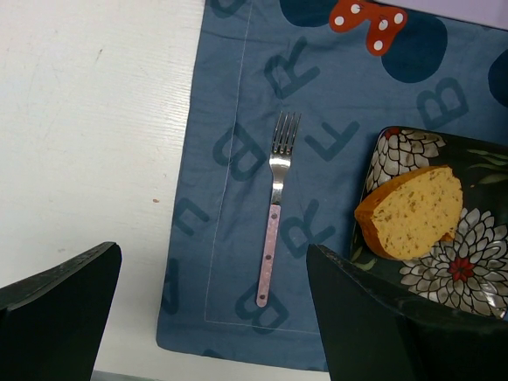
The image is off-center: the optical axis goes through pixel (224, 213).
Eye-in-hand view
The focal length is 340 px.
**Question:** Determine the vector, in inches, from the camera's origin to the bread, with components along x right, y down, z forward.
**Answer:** (7.6, 0.0, 13.7)

